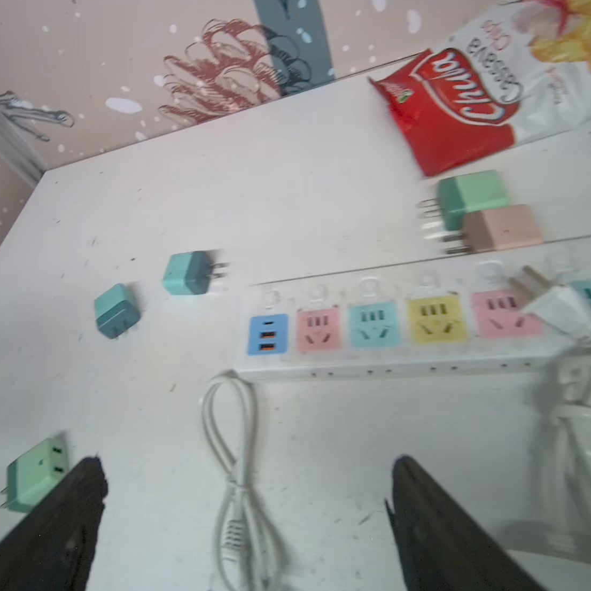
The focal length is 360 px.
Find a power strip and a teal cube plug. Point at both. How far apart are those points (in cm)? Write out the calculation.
Power strip: at (425, 317), depth ≈ 25.9 cm
Teal cube plug: at (40, 468), depth ≈ 31.9 cm
Difference across the image ≈ 33.9 cm
Depth difference = 31.9 − 25.9 = 6.0 cm
Total distance = √(difference across the image² + depth difference²) = √(33.9² + 6.0²) = 34.4 cm
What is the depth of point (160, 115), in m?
0.65
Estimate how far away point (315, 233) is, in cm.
38.1
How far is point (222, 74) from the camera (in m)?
0.58
